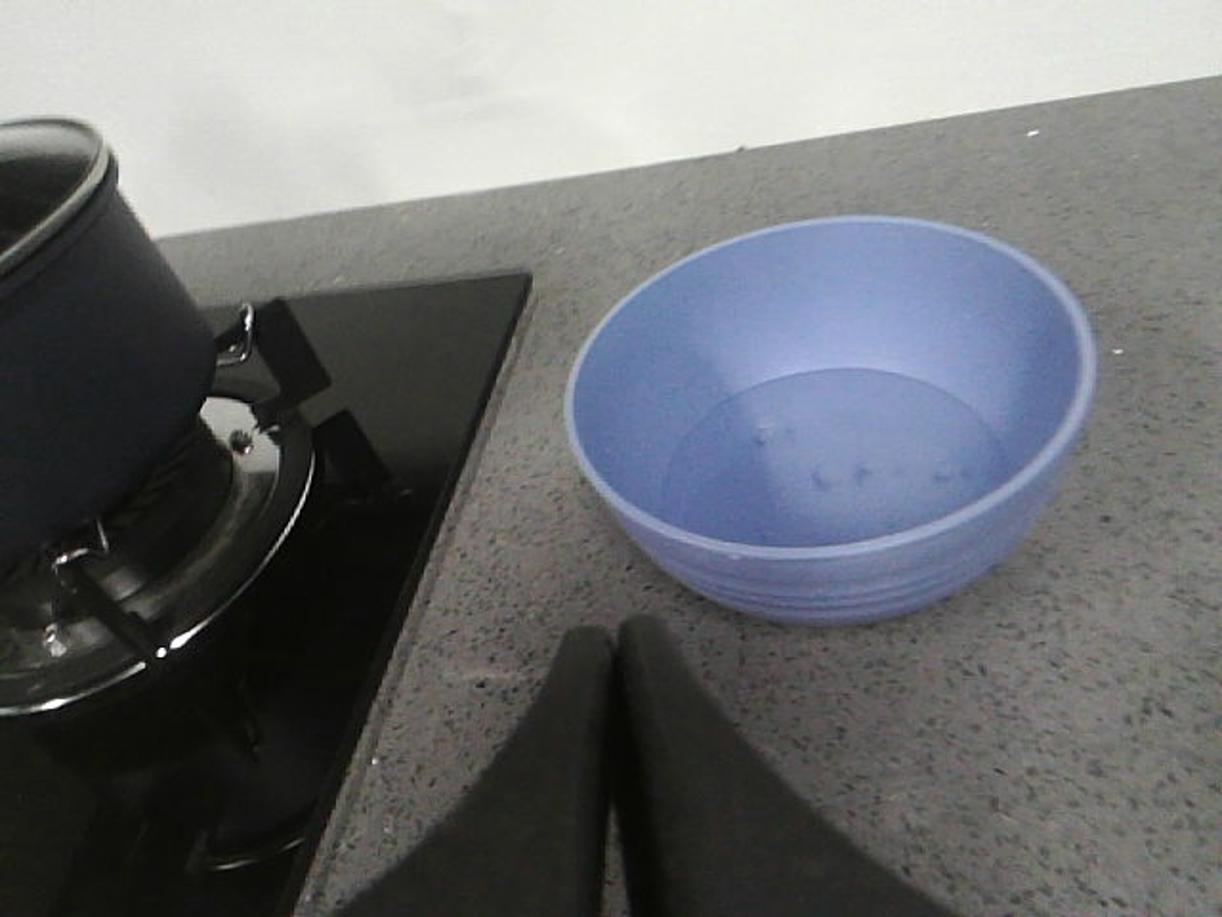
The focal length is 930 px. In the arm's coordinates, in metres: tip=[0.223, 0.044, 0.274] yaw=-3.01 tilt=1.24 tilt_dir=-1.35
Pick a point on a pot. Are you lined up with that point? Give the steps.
Pot: at (107, 352)
Where the gripper would land if lowered vertically: below the image
Offset right in the image ≈ -0.177 m
Offset up in the image ≈ 0.188 m
Image right, in the arm's axes = (cos(yaw), sin(yaw)) = (cos(-3.01), sin(-3.01)) = (-0.991, -0.131)
Image up, in the arm's axes = (-sin(yaw), cos(yaw)) = (0.131, -0.991)
Move = offset right · image right + offset up · image up = -0.177 · (-0.991, -0.131) + 0.188 · (0.131, -0.991) = (0.200, -0.163) m
New position = tip + move = (0.223, 0.044) + (0.200, -0.163) = (0.423, -0.119) m
Length of the move = √(0.200² + (-0.163)²) = 0.258 m
Lined up (within 0.02 m)? 0.258 ≥ 0.02, so no
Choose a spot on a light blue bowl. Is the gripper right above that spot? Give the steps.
Light blue bowl: at (825, 419)
Where the gripper would land if lowered vertically: below the image
Offset right in the image ≈ 0.045 m
Offset up in the image ≈ 0.189 m
Image right, in the arm's axes = (cos(yaw), sin(yaw)) = (cos(-3.01), sin(-3.01)) = (-0.991, -0.131)
Image up, in the arm's axes = (-sin(yaw), cos(yaw)) = (0.131, -0.991)
Move = offset right · image right + offset up · image up = 0.045 · (-0.991, -0.131) + 0.189 · (0.131, -0.991) = (-0.020, -0.193) m
New position = tip + move = (0.223, 0.044) + (-0.020, -0.193) = (0.203, -0.149) m
Length of the move = √((-0.020)² + (-0.193)²) = 0.194 m
Lined up (within 0.02 m)? 0.194 ≥ 0.02, so no
